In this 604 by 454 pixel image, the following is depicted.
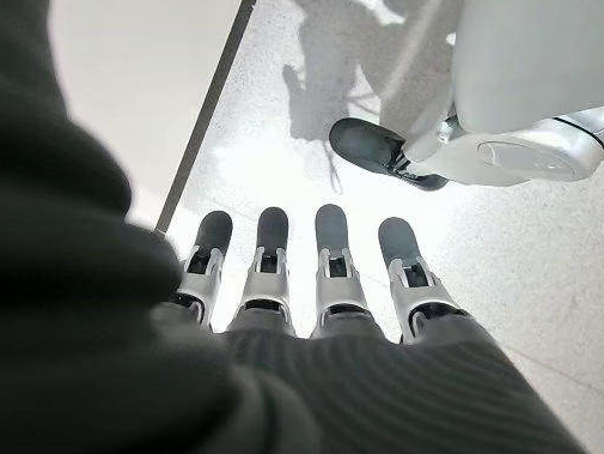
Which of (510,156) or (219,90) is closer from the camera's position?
(510,156)

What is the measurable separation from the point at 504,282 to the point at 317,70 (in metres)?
0.397

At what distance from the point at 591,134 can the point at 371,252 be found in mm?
337

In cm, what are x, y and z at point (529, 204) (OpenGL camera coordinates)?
(30.5, 3.1, -50.4)

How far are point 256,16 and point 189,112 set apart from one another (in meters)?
0.179

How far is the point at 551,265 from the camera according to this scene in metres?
0.508

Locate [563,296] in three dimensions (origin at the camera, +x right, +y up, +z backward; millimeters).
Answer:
(356, -95, -511)

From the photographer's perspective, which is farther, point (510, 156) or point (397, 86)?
point (397, 86)

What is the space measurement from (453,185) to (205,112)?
1.192 feet

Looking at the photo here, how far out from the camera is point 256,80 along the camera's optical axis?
51.0 cm

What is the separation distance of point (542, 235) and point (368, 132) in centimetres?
27.2

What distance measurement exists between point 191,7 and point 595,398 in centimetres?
72.1

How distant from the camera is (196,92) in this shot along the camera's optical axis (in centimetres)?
44.1

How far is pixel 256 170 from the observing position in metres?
0.529

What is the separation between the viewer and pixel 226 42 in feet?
1.508

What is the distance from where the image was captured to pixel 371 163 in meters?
0.498

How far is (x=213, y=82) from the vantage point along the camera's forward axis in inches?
18.69

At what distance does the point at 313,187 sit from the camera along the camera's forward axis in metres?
0.533

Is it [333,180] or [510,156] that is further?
[333,180]

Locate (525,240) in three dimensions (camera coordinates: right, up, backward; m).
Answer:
(0.303, -0.018, -0.508)

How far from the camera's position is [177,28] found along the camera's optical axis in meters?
0.352
